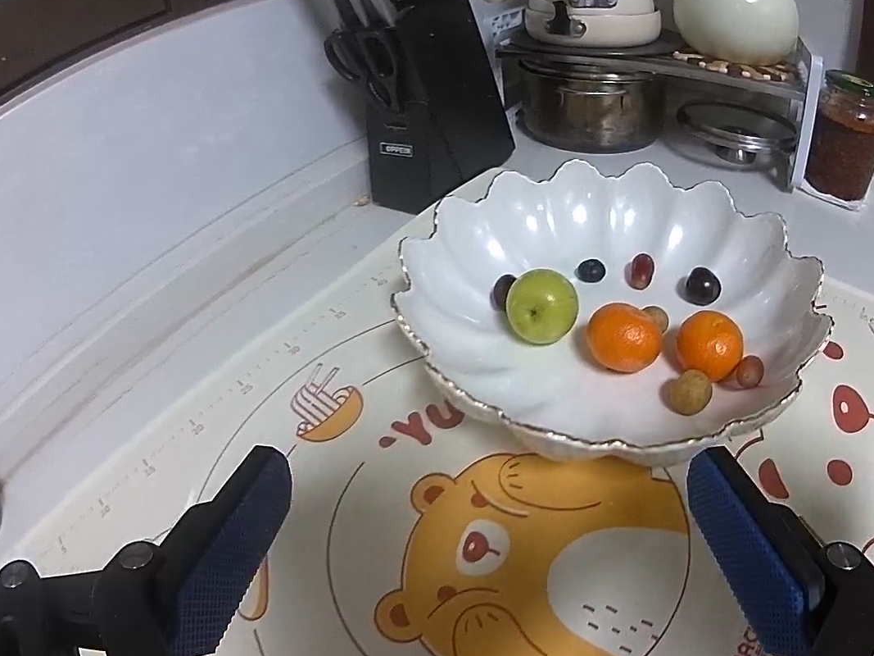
Query: Compare the sauce jar and the green apple. Which is longer in real life?
Result: The sauce jar.
Query: Vertically in the image, from the white scalloped bowl seen at (569, 409) to the green apple: up or down?
Result: Up.
Query: Would a person carrying the sauce jar over to the black knife block seen at (451, 131) have to move it toward the right or the left side of the photo?
Result: Left.
Query: Across the image, toward the green apple, which way does the sauce jar need to go? Left or right?
Result: Left.
Query: On screen, must the green apple move down or up to reach the sauce jar?
Result: Up.
Query: is the green apple farther from the camera than the black knife block seen at (451, 131) or closer? one word please
Result: Closer.
Query: in the picture, is the white scalloped bowl seen at (569, 409) down or up relative to the black knife block seen at (451, 131)?
Result: Down.
